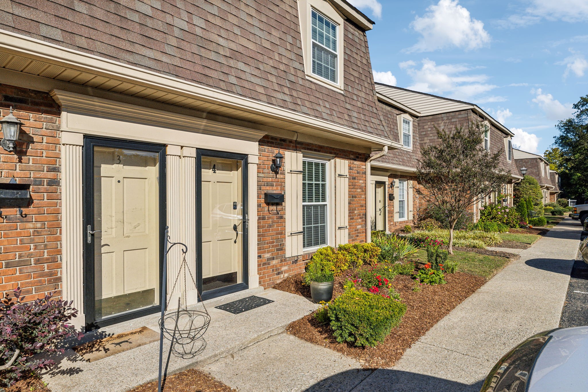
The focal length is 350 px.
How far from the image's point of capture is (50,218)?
12.5ft

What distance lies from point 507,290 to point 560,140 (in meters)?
32.7

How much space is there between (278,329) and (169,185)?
2423 mm

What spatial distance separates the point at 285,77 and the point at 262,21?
38.0 inches

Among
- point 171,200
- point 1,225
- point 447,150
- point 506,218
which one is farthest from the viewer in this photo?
point 506,218

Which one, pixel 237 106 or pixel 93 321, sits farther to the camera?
pixel 237 106

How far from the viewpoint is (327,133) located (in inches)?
275

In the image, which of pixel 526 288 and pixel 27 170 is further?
pixel 526 288

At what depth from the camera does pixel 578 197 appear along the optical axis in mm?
42656

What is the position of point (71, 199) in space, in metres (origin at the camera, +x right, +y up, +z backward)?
(-2.49, -0.04, -3.89)

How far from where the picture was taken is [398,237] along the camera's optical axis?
39.3ft

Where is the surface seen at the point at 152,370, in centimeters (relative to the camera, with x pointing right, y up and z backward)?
(-134, -166, -331)

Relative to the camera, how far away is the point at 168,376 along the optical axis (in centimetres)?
330

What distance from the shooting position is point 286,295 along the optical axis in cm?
582

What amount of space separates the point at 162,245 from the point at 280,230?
7.84 feet

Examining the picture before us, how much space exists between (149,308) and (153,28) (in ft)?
11.8

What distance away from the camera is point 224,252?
5.75m

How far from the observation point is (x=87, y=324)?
4023 mm

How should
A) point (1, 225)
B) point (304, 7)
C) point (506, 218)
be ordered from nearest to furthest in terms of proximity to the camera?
1. point (1, 225)
2. point (304, 7)
3. point (506, 218)

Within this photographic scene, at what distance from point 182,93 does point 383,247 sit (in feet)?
18.9

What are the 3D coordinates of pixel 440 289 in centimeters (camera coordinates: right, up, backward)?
(271, -173, -645)

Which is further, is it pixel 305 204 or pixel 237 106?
pixel 305 204

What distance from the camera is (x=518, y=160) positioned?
1304 inches
